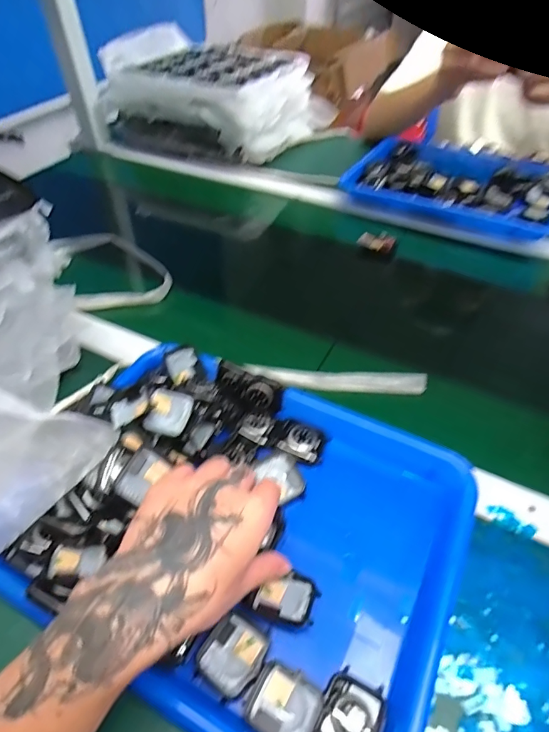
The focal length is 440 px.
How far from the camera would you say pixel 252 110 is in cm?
73.9

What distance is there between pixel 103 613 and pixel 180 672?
10.3cm

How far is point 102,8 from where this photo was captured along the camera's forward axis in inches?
53.06

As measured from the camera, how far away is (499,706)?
0.279 m

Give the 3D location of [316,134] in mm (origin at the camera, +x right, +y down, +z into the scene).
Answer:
(84, -466, 893)

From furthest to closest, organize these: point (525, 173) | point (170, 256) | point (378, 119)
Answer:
point (170, 256) > point (378, 119) > point (525, 173)

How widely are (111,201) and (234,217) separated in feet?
0.989

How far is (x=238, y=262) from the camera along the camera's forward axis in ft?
7.169

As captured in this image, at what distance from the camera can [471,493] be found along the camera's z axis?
1.135ft

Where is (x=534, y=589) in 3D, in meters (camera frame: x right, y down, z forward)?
(0.191, 0.164, 0.326)

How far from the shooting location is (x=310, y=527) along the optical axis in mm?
354

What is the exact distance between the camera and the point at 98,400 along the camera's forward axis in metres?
0.397

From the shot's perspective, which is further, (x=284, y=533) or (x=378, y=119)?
(x=378, y=119)

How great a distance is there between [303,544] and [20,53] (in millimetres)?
1459

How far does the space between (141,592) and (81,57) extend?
2.821 feet

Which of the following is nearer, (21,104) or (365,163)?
(365,163)

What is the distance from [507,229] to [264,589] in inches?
22.56

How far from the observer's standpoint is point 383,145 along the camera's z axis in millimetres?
794

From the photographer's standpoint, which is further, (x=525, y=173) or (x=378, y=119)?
(x=378, y=119)

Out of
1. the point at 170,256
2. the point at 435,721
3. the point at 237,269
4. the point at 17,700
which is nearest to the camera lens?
the point at 17,700

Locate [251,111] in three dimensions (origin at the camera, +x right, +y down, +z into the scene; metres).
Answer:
(-0.038, -0.423, 0.739)

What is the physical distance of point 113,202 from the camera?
0.957 meters

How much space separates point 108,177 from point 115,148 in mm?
74
